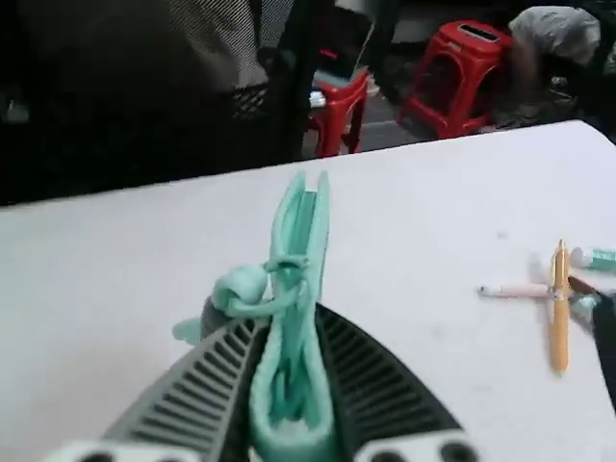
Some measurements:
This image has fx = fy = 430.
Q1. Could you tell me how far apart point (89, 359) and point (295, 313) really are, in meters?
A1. 0.261 meters

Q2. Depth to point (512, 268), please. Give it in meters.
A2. 0.395 meters

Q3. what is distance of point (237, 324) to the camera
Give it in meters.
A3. 0.120 meters

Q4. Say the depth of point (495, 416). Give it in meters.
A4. 0.306 meters

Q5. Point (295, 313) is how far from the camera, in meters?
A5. 0.122 meters

